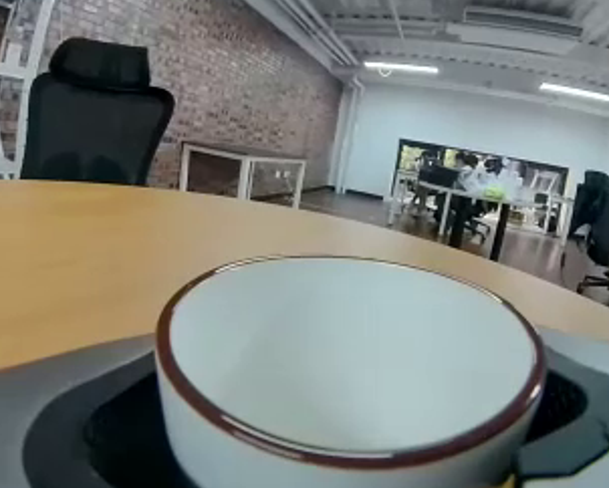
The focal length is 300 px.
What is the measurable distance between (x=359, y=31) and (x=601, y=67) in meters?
3.589

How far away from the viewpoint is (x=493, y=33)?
2.568 meters

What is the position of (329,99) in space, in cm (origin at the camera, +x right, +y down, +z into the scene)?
(44.5, -276.9, 545.7)

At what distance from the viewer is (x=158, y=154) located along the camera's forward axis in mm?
2585

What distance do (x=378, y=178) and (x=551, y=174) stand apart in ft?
10.537

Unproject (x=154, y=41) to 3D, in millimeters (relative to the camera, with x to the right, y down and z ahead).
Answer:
(-1299, -1589, 2078)

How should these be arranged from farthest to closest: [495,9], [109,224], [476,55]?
[476,55], [495,9], [109,224]

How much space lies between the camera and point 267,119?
153.68 inches

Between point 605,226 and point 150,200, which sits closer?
point 150,200

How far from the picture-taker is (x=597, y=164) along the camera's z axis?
3.791 m

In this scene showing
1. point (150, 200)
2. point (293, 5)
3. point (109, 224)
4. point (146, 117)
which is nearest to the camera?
point (109, 224)

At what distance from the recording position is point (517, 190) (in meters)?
1.802

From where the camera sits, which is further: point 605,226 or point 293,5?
point 293,5

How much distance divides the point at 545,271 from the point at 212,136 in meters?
3.898

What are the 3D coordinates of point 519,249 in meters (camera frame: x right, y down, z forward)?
(2.820, 0.176, 3.532)

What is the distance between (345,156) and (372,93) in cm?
129.0

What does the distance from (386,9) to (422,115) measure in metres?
2.051

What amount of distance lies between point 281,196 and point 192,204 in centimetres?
427.3

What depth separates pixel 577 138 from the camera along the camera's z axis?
3.809 m

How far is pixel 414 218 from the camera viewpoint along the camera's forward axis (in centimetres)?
453.6

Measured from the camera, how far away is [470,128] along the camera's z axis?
14.838ft

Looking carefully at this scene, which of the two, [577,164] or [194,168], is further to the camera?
[577,164]

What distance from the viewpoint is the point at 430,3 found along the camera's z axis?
281.0cm
